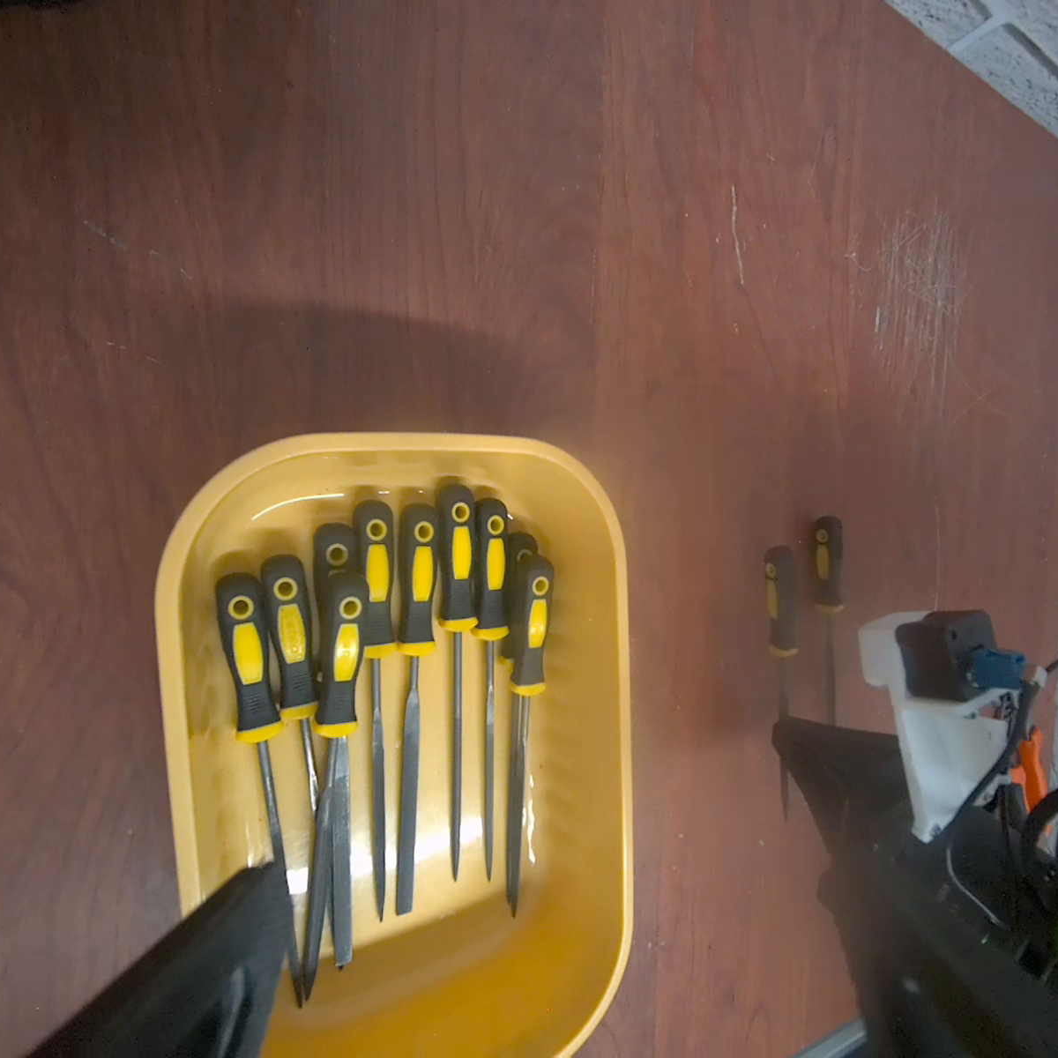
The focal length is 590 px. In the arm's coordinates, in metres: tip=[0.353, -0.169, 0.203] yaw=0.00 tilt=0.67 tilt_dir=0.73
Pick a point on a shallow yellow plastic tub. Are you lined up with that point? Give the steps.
Shallow yellow plastic tub: at (461, 979)
Spot straight below the gripper: (361, 663)
Offset right in the picture ~ 0.045 m
Offset up in the picture ~ -0.147 m
Picture right, in the arm's axes = (cos(yaw), sin(yaw)) = (cos(0.00), sin(0.00)) = (1.000, 0.000)
Picture up, in the arm's axes = (-sin(yaw), cos(yaw)) = (0.000, 1.000)
Move = offset right * picture right + offset up * picture up = 0.045 * (1.000, 0.000) + (-0.147) * (0.000, 1.000) = (0.045, -0.147) m
New position = tip + move = (0.353, -0.169) + (0.045, -0.147) = (0.398, -0.316) m
Distance to move = sqrt(0.045**2 + (-0.147)**2) = 0.154 m
Lined up (within 0.02 m)? 0.154 >= 0.02, so no
